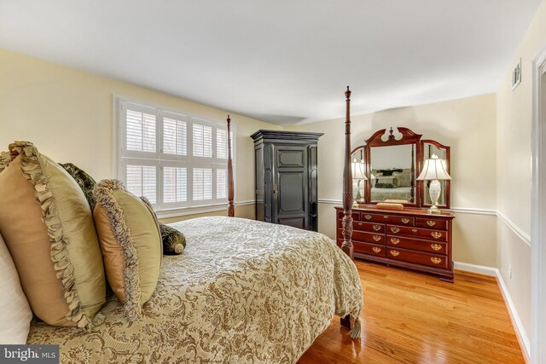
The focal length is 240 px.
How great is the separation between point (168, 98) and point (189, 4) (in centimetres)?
183

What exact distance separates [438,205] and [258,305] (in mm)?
3267

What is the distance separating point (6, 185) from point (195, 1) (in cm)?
140

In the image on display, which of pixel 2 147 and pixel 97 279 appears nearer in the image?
pixel 97 279

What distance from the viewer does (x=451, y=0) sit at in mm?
1474

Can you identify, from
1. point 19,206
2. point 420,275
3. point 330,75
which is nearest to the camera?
point 19,206

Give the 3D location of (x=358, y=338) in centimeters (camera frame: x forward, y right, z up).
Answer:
(187, 67, -123)

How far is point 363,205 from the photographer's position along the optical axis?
3.79 m

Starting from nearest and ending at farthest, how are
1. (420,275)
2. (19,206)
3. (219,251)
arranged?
(19,206)
(219,251)
(420,275)

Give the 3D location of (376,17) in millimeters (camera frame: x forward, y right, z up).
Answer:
(1635, 711, 1129)

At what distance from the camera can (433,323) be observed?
6.72ft

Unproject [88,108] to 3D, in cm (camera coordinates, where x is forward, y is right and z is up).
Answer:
(250, -194, 77)

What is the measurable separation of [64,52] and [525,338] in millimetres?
4290

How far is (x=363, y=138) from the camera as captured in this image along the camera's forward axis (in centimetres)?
396

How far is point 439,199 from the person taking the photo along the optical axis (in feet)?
11.0

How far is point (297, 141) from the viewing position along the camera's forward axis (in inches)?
154

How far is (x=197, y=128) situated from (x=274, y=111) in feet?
4.04

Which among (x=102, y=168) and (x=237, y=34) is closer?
(x=237, y=34)

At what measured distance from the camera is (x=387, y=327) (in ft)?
6.56

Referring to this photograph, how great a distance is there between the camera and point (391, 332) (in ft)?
6.34

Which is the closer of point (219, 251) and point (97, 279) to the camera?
point (97, 279)

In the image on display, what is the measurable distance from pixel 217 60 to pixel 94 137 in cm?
158

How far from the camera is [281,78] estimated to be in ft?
8.61
